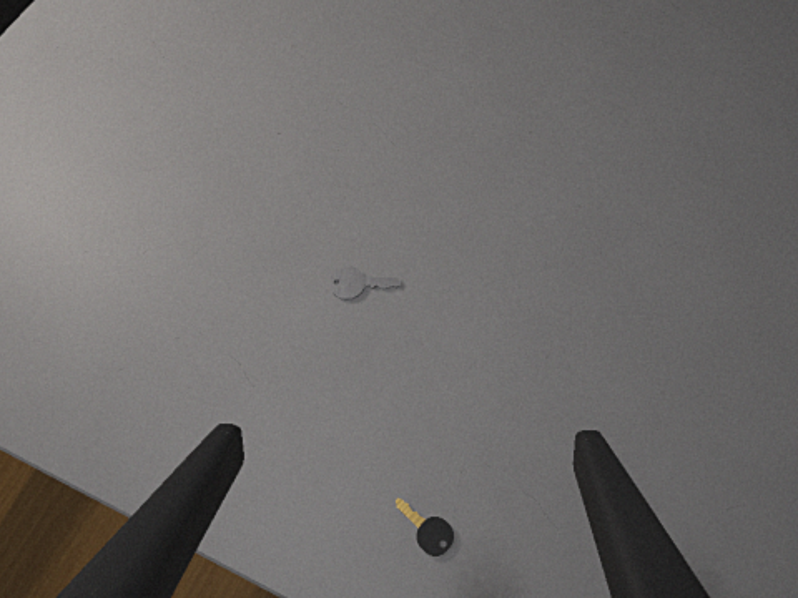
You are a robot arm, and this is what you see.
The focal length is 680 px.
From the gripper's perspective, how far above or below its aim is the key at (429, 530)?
down 18.3 cm

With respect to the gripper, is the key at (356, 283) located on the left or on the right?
left

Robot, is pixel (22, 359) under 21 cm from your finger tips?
no

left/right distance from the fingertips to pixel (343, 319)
left 6.4 cm

